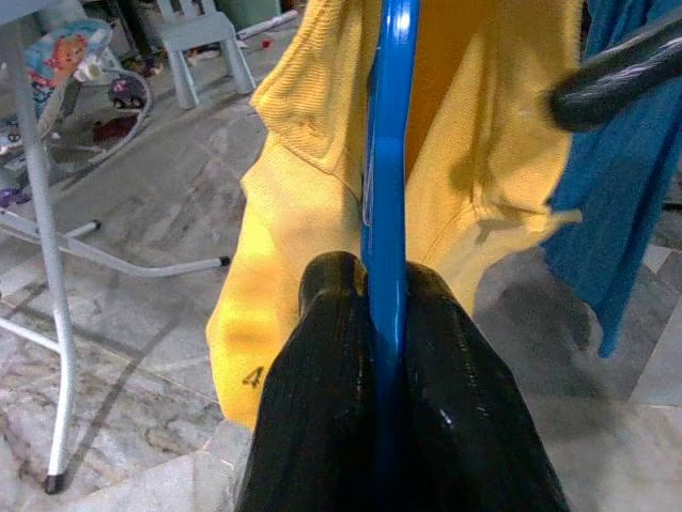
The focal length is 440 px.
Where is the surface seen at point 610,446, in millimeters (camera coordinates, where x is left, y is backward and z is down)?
(-483, -765, 341)

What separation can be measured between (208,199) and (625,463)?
118.6 centimetres

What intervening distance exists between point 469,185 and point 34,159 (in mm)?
775

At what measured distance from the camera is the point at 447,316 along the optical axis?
7.0 cm

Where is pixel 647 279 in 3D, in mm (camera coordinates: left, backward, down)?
(-718, -1001, 55)

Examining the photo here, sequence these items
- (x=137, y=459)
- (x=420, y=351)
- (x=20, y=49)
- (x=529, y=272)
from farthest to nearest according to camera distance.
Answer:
1. (x=529, y=272)
2. (x=137, y=459)
3. (x=20, y=49)
4. (x=420, y=351)

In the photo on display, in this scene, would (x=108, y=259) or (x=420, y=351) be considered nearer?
(x=420, y=351)

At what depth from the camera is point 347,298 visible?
2.88 inches

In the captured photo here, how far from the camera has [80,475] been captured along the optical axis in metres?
0.785

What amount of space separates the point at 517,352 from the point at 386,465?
92.3 centimetres

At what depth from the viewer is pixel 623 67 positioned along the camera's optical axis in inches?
4.38

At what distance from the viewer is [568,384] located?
846 mm

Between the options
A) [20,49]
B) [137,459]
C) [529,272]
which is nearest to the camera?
[20,49]

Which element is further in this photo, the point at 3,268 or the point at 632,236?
the point at 3,268

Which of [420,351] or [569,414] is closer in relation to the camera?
[420,351]

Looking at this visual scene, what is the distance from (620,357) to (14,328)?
1224 mm

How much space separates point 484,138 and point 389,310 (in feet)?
0.300

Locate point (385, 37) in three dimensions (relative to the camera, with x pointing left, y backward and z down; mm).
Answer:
(-9, -84, -43)

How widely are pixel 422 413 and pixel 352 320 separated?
0.017m

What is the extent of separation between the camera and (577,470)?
742 mm

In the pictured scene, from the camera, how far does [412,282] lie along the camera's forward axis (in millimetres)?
79

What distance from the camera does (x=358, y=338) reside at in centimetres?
6.6

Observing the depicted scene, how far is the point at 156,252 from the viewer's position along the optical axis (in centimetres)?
116.1
